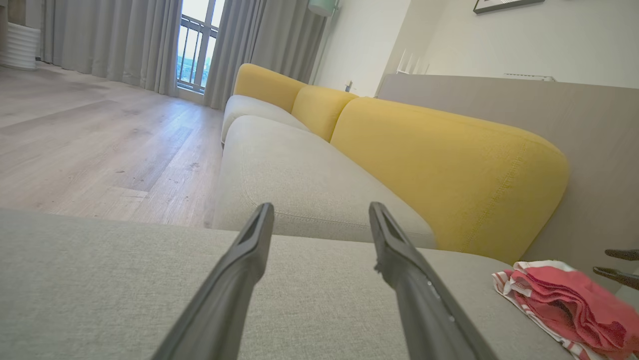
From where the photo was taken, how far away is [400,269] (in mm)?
76

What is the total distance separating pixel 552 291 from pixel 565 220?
1.891 ft

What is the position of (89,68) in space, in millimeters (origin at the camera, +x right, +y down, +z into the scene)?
(-2588, -1381, 2612)

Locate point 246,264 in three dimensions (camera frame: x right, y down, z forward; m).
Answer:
(-0.022, 0.023, 0.076)

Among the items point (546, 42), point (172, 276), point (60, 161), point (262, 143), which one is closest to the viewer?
point (172, 276)

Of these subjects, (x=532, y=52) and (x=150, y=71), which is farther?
(x=150, y=71)

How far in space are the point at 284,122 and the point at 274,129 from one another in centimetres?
48.5

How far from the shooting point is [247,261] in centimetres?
7.6

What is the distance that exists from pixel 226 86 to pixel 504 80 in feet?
10.166

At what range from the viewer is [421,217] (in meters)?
0.749

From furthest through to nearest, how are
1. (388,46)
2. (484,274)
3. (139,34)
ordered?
(139,34), (388,46), (484,274)

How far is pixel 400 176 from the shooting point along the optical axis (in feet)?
3.080

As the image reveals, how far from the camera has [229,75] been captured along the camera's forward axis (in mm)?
3123

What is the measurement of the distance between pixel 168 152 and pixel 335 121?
3.423 ft

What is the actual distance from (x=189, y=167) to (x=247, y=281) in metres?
1.423

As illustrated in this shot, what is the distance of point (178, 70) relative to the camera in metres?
3.068

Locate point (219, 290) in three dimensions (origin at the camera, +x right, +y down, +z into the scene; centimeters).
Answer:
(-2.6, 2.6, 6.4)

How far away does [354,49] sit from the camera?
7.486ft

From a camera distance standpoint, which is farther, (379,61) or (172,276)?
(379,61)

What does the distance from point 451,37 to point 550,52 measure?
0.690 meters

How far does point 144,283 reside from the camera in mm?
193

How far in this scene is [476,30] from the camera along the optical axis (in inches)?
55.35

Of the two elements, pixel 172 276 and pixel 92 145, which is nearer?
pixel 172 276
